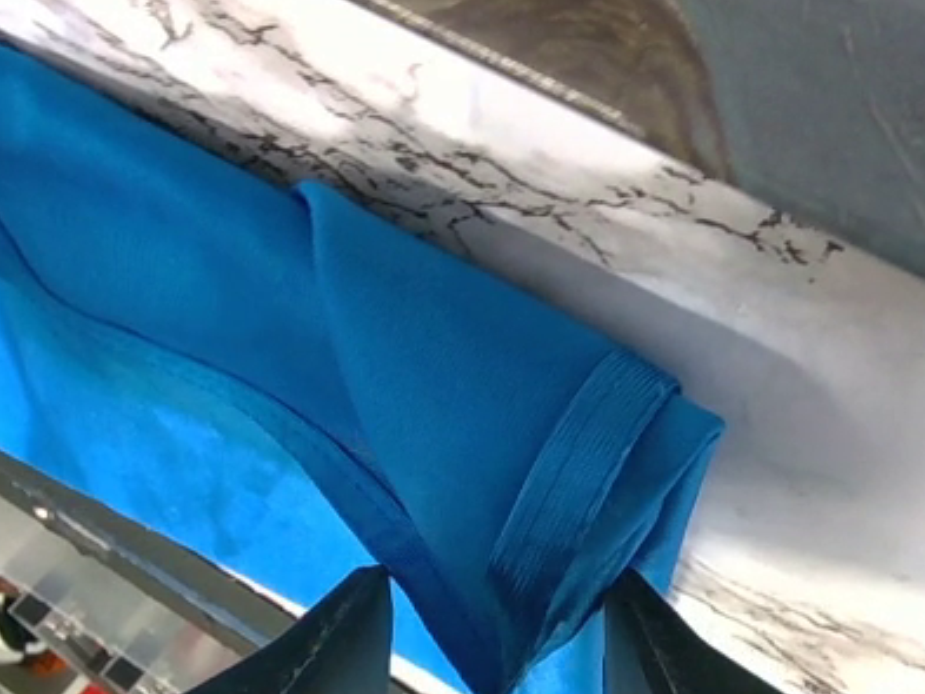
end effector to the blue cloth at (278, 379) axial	4.0 cm.
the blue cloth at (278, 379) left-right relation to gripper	Left.
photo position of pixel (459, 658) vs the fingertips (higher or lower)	Lower.
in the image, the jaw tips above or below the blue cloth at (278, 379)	Below.
